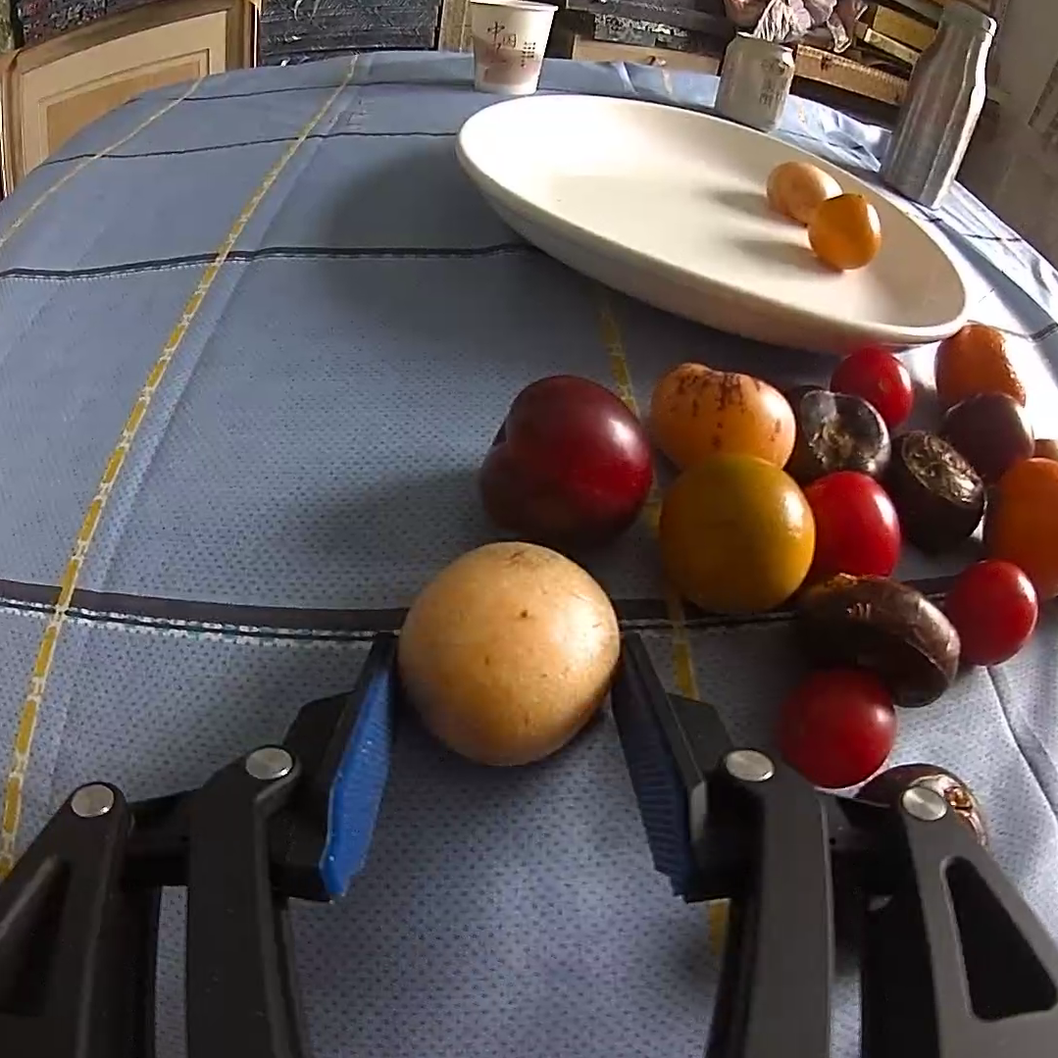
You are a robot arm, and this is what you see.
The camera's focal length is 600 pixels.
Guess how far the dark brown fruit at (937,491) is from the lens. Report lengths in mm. Looks like 149 mm.
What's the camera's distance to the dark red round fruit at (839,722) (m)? About 0.103 m.
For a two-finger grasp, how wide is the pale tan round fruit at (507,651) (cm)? I'd put it at 4.1 cm.
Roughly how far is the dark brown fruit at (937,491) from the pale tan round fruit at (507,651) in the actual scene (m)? I get 0.142 m.
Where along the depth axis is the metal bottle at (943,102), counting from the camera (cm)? About 33.1 cm.
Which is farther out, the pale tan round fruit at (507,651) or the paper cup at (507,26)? the paper cup
